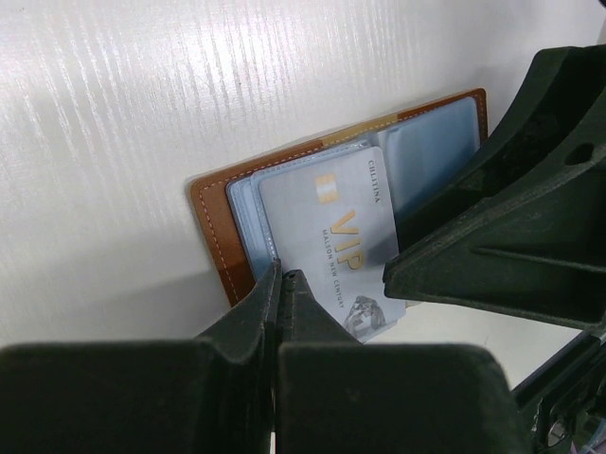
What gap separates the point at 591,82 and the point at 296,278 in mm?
146

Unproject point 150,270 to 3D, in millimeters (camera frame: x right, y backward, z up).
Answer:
(-56, -133, -14)

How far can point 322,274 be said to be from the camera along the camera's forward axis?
0.156 m

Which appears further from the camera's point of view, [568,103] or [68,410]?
[568,103]

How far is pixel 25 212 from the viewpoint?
0.363 feet

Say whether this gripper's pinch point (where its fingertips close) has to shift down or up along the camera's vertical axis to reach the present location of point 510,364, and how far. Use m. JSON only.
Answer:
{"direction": "down", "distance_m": 0.087}

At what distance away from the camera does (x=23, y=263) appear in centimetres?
11.3

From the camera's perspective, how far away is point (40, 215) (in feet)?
0.370

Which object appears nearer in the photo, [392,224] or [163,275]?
[163,275]

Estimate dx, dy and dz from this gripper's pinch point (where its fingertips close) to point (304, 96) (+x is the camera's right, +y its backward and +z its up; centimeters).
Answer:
(0.6, 0.0, 7.3)

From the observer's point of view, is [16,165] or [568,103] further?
[568,103]

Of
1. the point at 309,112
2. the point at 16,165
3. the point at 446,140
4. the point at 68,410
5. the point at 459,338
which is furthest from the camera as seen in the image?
the point at 459,338

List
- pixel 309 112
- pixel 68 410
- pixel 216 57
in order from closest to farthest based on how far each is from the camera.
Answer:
pixel 68 410, pixel 216 57, pixel 309 112

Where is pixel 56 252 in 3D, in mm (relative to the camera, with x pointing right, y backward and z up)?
(-80, -117, -7)

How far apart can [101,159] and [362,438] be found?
12.0 centimetres

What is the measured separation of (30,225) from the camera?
0.112m

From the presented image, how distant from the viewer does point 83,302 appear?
124 mm

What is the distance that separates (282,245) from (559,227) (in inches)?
4.04

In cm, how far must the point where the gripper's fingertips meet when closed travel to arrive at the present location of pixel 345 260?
2.6

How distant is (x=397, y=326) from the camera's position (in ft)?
0.681

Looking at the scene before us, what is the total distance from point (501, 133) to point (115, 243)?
163 millimetres

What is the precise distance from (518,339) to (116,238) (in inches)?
11.52

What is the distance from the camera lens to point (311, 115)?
0.500 ft

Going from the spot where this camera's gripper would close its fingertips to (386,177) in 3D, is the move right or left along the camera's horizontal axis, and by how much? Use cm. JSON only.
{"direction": "right", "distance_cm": 4.1}

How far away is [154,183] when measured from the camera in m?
0.128

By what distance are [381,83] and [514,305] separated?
0.109 metres

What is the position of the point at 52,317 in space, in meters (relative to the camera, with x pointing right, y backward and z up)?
(-0.083, -0.120, -0.028)
